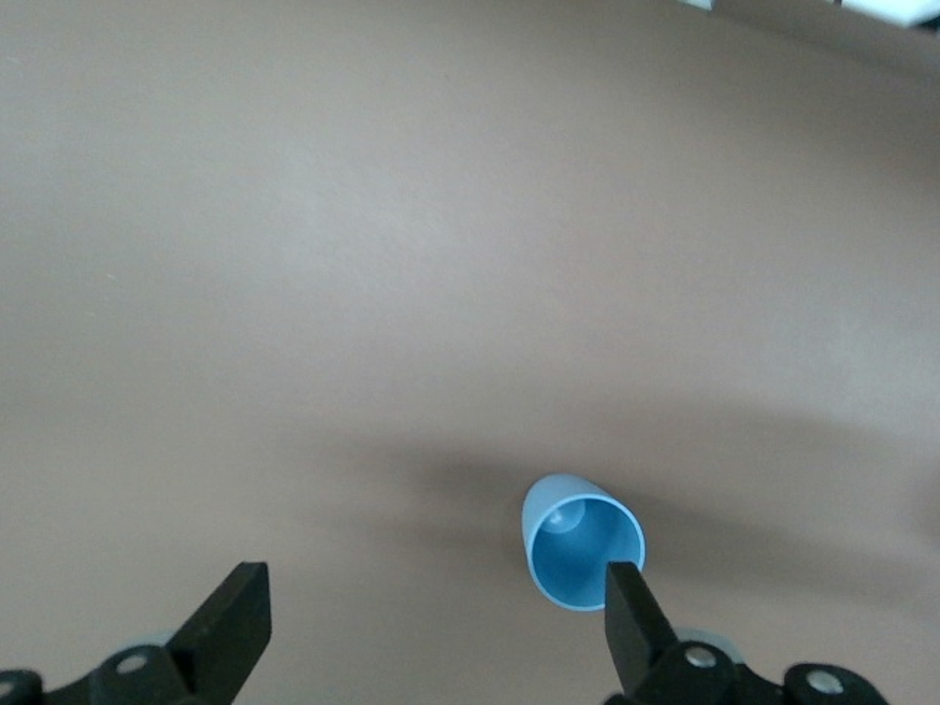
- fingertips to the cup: 32cm
